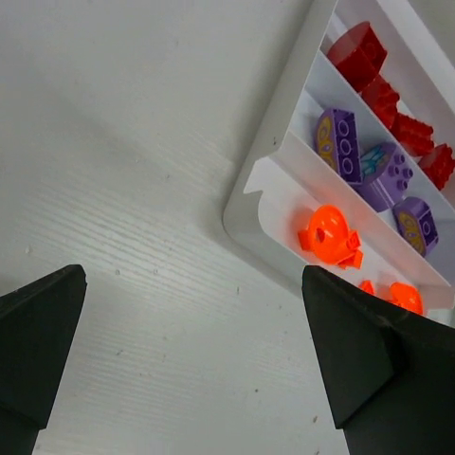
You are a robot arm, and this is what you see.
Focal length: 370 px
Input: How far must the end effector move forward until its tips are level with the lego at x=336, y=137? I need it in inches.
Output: 6.8 inches
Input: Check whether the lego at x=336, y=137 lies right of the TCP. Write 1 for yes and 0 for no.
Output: 1
